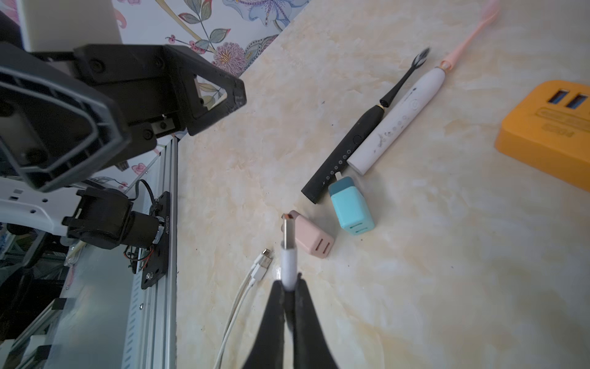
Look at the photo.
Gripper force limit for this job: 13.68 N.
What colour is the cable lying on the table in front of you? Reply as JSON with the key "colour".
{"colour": "white"}
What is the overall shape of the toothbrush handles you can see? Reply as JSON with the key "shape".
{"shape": "long and thin"}
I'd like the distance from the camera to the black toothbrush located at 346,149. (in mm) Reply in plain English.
Its depth is about 241 mm.
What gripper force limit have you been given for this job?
13.68 N
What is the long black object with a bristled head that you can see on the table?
a black electric toothbrush
